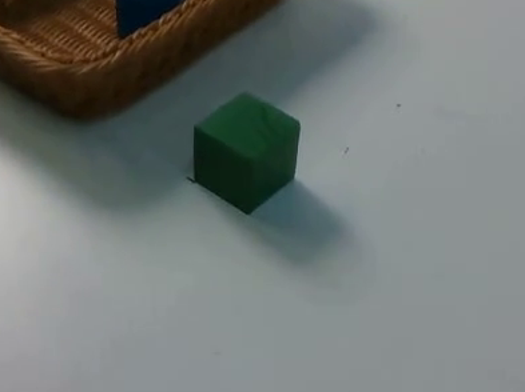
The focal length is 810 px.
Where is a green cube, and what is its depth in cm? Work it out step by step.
Location: (245, 143)
Opposite edges: (217, 194), (273, 107)
Span in the image = √((273 - 217)² + (194 - 107)²) = 103 px
True span ≈ 6.6 cm
Depth = focal length × true span / span in the image = 810 × 6.6 / 103 = 51.9 cm
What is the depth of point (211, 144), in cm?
51.7
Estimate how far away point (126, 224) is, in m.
0.531
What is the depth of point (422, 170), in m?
0.559
